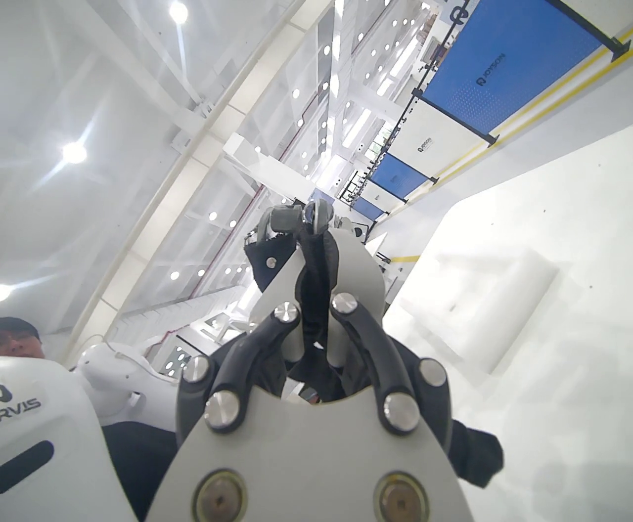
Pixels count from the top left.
### Guess how far the spot at pixel (227,285) is from the lens. Roughly is fine.
6.8 metres

### Find out if the spot at pixel (233,87) is farther than 8 metres from the camera
(yes/no)
No

### Which is closer: the spot at pixel (301,59), the spot at pixel (345,151)?
The spot at pixel (301,59)

### need distance the spot at pixel (227,285) to the spot at pixel (470,84)
Roughly is fine.
6.7 metres

### I'd like to know how much farther the spot at pixel (155,271) is than the spot at pixel (470,84) from where the camera is. Roughly is fine.
2.4 metres

### Report the depth value at the spot at pixel (512,138). Roughly is fine.
2.4 metres

